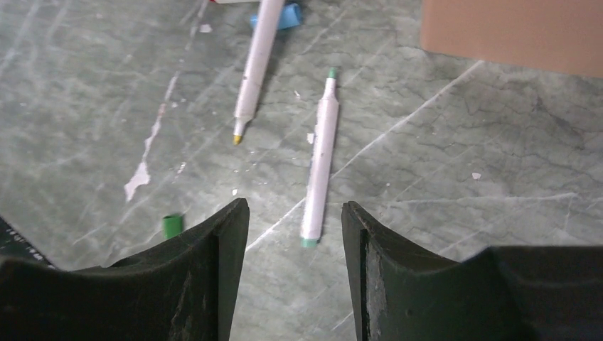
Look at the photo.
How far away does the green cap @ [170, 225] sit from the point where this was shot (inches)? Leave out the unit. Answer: 9.1
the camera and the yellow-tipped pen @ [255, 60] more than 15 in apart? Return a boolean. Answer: false
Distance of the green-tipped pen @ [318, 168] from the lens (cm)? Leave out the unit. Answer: 19.2
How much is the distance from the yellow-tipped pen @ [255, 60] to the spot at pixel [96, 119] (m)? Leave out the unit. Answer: 0.163
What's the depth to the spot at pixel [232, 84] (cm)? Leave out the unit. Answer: 21.5
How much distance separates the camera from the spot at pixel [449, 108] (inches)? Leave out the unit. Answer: 6.8
